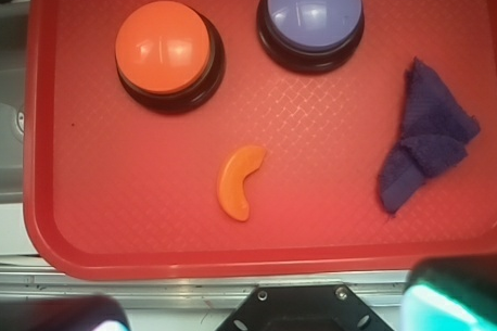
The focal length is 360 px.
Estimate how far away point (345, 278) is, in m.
0.279
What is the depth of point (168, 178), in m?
0.285
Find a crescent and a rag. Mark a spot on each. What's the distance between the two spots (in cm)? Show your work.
Crescent: at (240, 180), depth ≈ 28.1 cm
Rag: at (427, 135), depth ≈ 26.7 cm
Gap across the image ≈ 14.5 cm
Depth gap = 28.1 - 26.7 = 1.4 cm
Straight-line distance = sqrt(gap across the image^2 + depth gap^2) = sqrt(14.5^2 + 1.4^2) = 14.6 cm
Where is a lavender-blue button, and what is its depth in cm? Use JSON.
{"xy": [311, 11], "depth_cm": 25.8}
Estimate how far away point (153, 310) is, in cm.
28.0
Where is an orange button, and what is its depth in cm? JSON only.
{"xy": [164, 50], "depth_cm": 25.0}
